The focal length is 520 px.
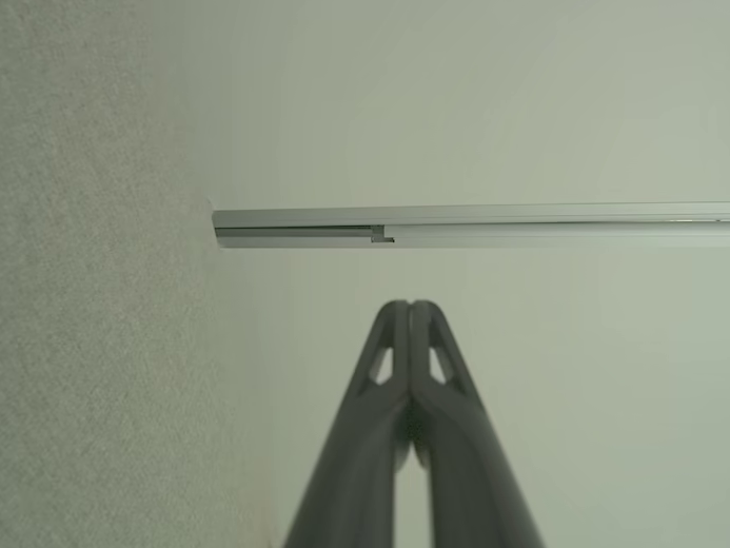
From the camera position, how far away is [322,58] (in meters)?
0.678

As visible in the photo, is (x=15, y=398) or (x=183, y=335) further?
(x=183, y=335)

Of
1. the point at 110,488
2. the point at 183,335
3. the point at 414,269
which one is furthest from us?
the point at 414,269

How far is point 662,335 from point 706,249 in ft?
0.548

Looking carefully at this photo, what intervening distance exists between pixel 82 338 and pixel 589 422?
35.82 inches

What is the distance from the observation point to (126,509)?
287mm

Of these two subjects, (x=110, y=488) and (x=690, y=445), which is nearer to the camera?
(x=110, y=488)

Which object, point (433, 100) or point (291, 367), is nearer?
point (433, 100)

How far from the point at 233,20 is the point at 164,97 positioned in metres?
0.377

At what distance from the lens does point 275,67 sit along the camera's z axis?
68.9 centimetres

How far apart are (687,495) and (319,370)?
32.08 inches

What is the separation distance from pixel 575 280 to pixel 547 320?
86 millimetres

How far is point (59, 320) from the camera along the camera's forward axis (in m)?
0.244

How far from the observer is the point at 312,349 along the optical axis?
90.9 cm

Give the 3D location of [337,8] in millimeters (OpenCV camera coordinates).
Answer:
(-32, -330, 648)

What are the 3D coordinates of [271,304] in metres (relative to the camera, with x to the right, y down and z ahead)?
(-0.151, 0.048, 0.874)

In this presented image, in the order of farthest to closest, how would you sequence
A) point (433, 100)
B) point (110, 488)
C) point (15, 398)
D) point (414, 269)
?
point (414, 269), point (433, 100), point (110, 488), point (15, 398)

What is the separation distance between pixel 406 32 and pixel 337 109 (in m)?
0.133

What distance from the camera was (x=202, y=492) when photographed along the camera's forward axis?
38.2 cm

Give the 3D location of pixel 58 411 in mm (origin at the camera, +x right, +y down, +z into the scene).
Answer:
(-135, 61, 241)

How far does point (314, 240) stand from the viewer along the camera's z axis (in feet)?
2.653

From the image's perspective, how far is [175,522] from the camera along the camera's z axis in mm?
339

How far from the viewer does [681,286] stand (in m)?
0.784
